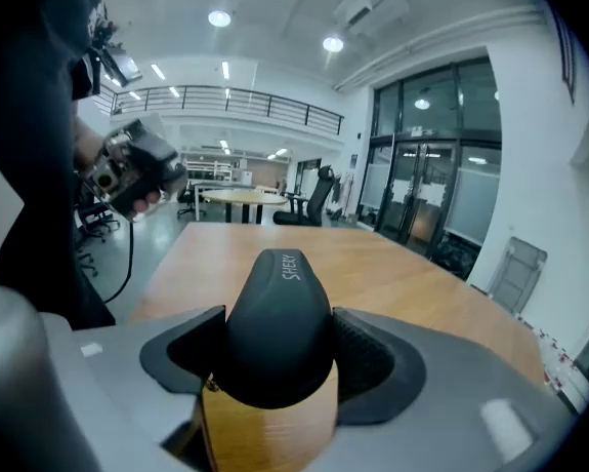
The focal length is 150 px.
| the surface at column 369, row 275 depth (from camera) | 41.3 cm. |
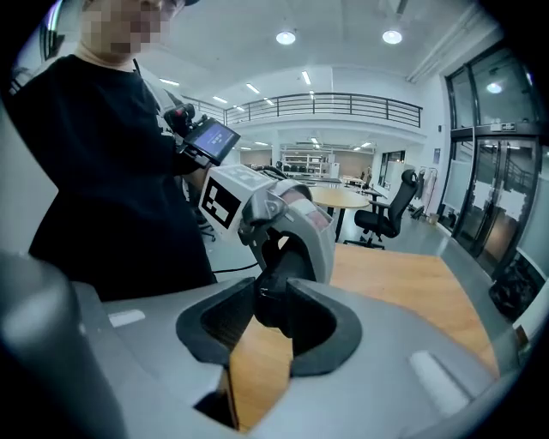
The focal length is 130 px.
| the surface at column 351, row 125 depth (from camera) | 310.6 cm. |
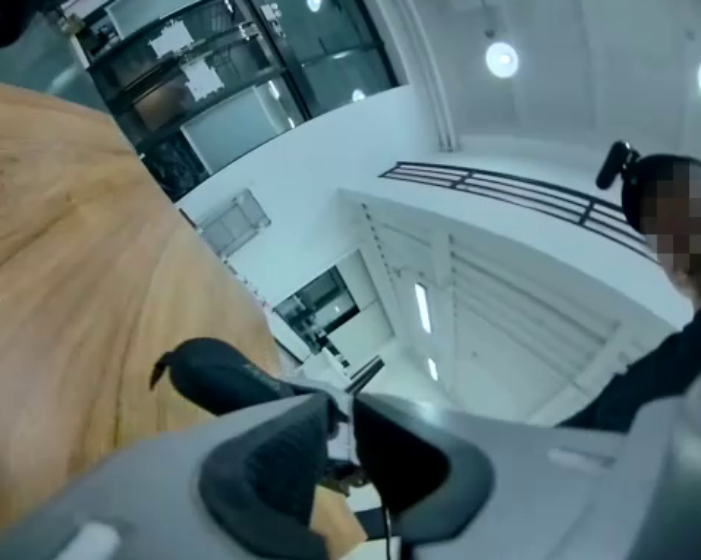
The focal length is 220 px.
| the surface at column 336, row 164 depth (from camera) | 316.8 cm. |
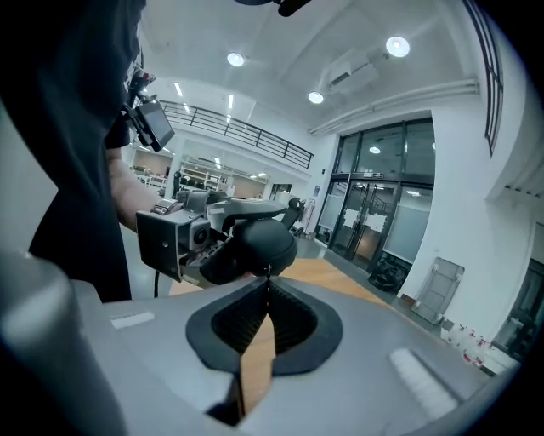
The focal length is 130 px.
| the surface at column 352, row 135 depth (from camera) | 381.8 cm. |
